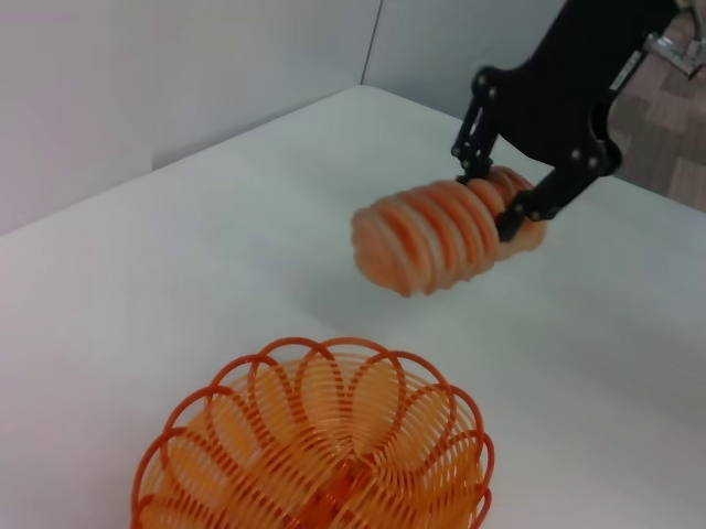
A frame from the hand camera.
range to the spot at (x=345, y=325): 42.3 cm
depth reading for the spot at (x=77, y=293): 39.4 cm
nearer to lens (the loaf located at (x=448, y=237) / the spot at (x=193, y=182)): the loaf located at (x=448, y=237)
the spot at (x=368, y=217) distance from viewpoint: 35.1 cm
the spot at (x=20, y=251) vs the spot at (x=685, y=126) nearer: the spot at (x=20, y=251)
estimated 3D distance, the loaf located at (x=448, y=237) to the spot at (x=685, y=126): 250.3 cm
